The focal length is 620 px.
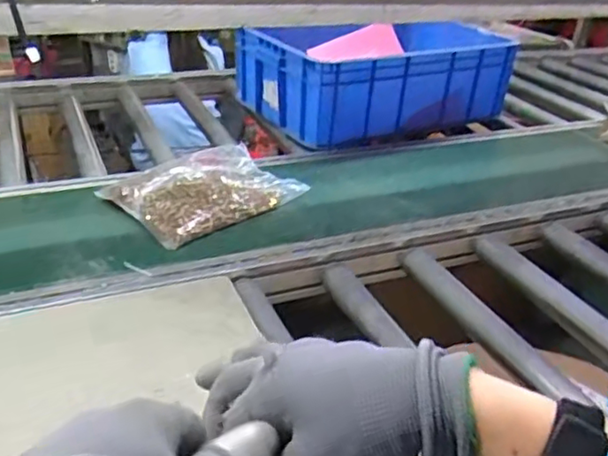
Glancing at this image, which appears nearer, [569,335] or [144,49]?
[569,335]

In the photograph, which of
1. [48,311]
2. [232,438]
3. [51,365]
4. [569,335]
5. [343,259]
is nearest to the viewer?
[232,438]

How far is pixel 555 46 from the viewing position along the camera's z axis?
89.93 inches

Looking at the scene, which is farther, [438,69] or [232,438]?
[438,69]

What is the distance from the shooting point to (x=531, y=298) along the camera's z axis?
0.971m

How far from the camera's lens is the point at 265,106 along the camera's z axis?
1461 mm

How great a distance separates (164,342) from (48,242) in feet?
0.959

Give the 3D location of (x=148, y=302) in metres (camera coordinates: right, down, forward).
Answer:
(-0.211, 0.101, 0.839)

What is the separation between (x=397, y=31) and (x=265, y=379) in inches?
60.68

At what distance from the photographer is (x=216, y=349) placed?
767 mm

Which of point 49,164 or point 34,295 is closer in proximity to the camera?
point 34,295

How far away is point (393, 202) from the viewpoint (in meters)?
1.122

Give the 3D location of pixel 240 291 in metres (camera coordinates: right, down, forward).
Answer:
(-0.090, 0.090, 0.888)

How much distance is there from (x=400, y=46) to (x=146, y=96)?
70.1 cm

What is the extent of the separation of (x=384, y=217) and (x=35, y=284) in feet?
1.887

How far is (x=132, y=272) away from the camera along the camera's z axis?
892mm

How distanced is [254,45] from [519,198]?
0.689 m

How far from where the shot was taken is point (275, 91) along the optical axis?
1.416m

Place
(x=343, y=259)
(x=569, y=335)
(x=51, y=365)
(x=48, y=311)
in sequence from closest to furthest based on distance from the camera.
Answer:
(x=51, y=365) → (x=48, y=311) → (x=569, y=335) → (x=343, y=259)

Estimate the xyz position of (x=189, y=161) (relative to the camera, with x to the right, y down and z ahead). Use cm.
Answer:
(-20.8, -12.1, 112.5)

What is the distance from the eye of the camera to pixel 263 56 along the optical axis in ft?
4.607

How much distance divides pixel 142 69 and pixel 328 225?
1549 mm

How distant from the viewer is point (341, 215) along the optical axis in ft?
3.468
